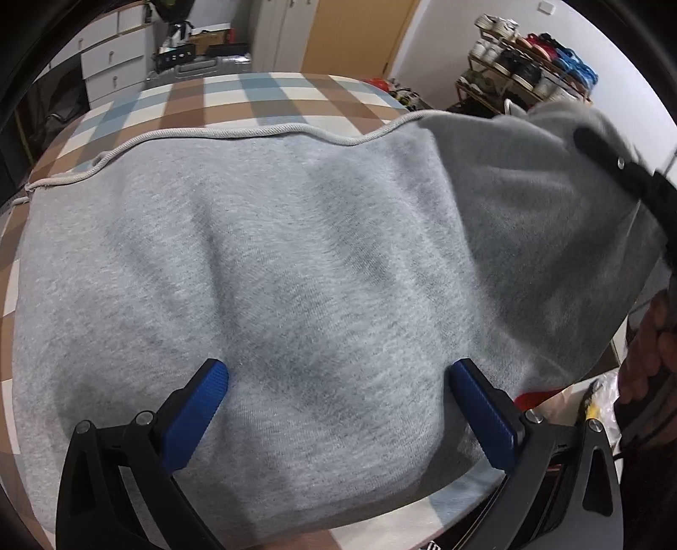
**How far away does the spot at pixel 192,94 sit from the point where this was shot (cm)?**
It's roughly 25.2 centimetres from the lens.

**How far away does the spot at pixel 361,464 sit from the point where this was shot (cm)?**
It's roughly 8.6 centimetres from the lens.

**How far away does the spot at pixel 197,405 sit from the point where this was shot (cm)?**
It's roughly 7.8 centimetres from the lens.

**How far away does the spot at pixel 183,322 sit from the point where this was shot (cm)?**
It's roughly 10.6 centimetres from the lens.

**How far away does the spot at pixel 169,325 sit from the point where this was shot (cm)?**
It's roughly 10.3 centimetres from the lens.

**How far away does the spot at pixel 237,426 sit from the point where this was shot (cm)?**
It's roughly 9.2 centimetres from the lens.

